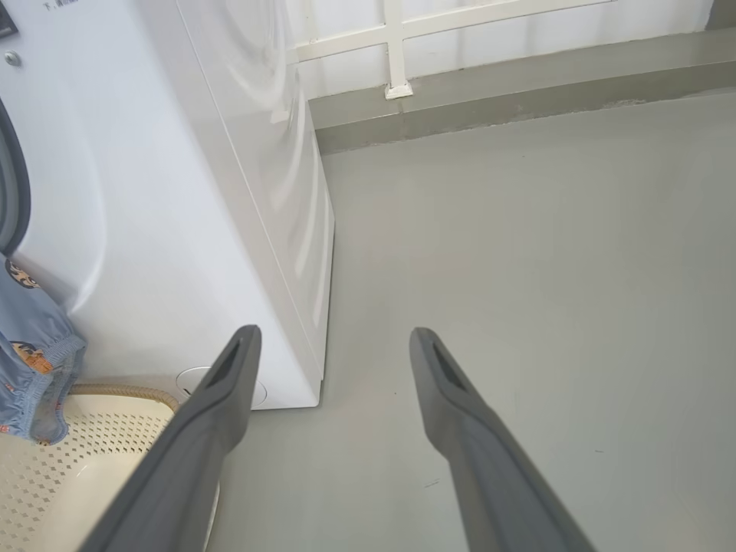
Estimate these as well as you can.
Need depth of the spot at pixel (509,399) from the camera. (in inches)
17.7

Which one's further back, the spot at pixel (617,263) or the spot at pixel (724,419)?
spot at pixel (617,263)

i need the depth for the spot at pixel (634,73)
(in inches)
34.0

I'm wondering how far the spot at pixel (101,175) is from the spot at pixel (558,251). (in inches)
23.7

